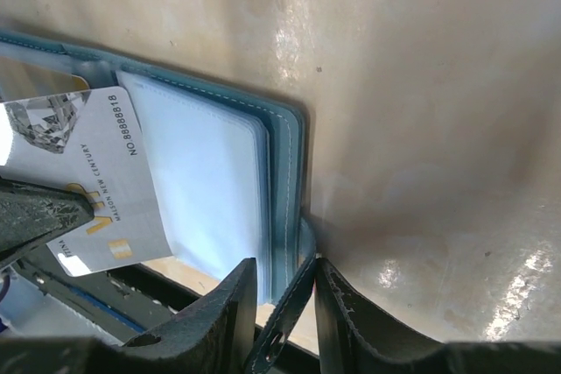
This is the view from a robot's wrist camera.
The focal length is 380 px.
- How far in front of the tool tip does the card holder at (95, 63) sit along the gripper's axis, ignoring sideways offset? Tell me briefly.
- 2.0 inches forward.
- How far in front of the tool tip does the white credit card sit along the gripper's axis, ignoring sideways offset? Tell me briefly.
- 1.2 inches forward.
- In which lateral direction, left or right, does the white credit card sit relative to the gripper? Tell me briefly.
- Left, as far as I can tell.
- Which way should the end effector shift to line up with the card holder at (95, 63), left or right? Tell me briefly.
- Left, no doubt.
